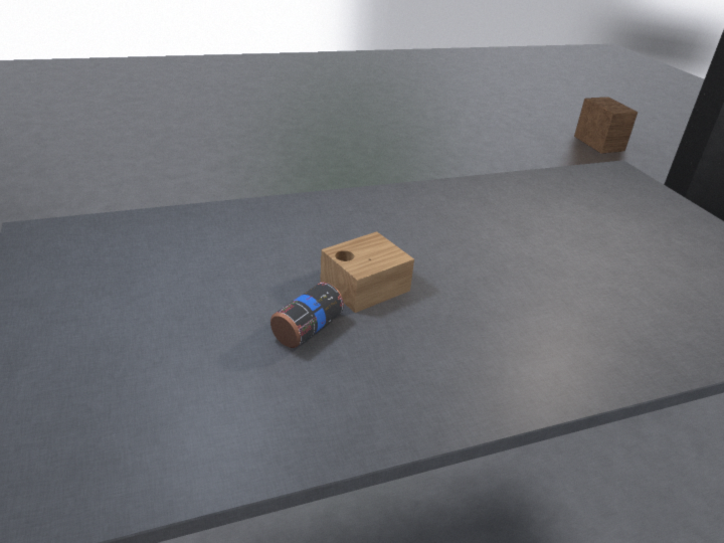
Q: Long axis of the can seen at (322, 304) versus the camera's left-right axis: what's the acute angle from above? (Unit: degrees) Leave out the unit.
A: 53
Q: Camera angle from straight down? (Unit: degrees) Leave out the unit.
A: 56
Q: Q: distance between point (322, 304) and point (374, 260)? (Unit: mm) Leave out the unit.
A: 148
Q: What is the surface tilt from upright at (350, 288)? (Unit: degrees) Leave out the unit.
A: 0
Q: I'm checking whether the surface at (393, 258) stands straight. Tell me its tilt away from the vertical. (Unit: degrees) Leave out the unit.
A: 90
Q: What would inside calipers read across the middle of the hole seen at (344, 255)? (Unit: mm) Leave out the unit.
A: 36
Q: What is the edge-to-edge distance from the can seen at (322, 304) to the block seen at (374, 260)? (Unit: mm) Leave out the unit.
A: 29
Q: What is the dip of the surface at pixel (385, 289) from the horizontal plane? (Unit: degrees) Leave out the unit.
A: 90
